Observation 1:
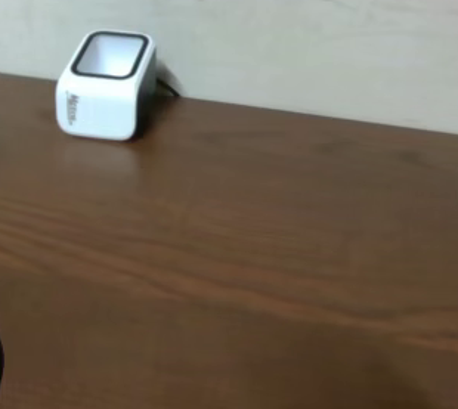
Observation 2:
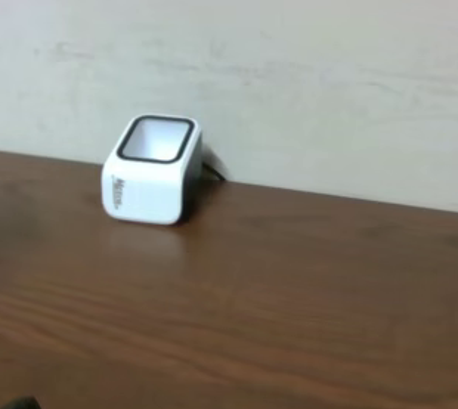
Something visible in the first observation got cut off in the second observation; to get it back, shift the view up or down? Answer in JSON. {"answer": "down"}
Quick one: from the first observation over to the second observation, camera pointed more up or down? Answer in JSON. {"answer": "up"}
